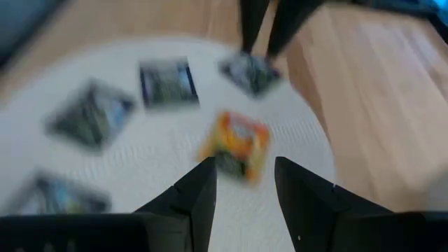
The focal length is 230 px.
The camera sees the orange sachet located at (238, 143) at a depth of 25 cm.
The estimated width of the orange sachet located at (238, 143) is 7 cm.
